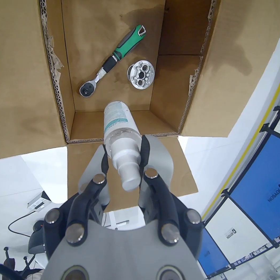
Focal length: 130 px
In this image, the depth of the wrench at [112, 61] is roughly 28.3 centimetres.
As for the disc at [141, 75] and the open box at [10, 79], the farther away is the disc.
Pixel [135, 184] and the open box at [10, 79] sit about 18.3 centimetres from each other.
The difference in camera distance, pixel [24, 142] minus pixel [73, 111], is -12.9 centimetres.
